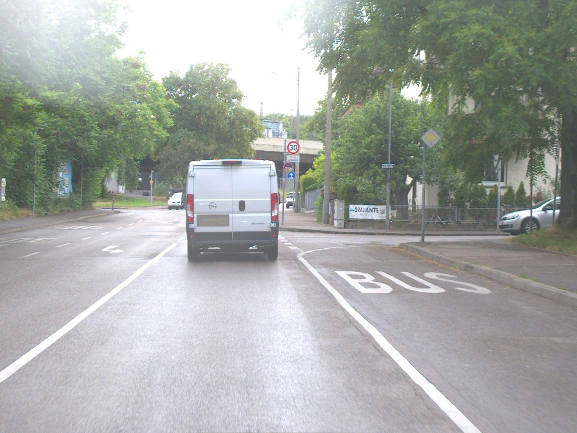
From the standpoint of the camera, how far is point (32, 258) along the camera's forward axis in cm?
2833

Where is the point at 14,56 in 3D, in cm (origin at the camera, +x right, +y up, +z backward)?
(-753, 439, -3391)

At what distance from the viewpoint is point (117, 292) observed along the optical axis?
61.0ft

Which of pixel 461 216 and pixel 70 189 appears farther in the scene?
pixel 70 189

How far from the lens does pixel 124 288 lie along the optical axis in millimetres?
19363

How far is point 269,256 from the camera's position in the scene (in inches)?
1125

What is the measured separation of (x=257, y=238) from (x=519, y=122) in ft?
22.6

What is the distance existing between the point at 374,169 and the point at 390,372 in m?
39.5

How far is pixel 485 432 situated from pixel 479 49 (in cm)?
2076

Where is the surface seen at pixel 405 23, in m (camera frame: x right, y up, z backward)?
(2.82, 4.61, -29.79)

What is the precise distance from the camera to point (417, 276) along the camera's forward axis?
22709 mm

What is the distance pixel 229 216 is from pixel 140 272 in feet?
11.8

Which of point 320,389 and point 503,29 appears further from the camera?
point 503,29

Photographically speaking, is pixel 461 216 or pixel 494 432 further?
pixel 461 216

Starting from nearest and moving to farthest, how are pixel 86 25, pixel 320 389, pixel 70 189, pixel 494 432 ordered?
pixel 494 432 → pixel 320 389 → pixel 86 25 → pixel 70 189

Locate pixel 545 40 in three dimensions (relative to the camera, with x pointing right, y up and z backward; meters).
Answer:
(5.80, 3.94, -27.99)

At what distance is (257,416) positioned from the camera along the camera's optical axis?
28.0 feet

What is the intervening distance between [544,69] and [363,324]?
1494 cm

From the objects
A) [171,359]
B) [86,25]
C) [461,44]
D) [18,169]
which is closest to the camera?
[171,359]

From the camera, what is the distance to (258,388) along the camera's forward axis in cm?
970

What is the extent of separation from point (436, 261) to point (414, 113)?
73.8 ft

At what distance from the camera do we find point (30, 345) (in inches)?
482

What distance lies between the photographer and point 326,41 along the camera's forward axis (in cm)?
3370
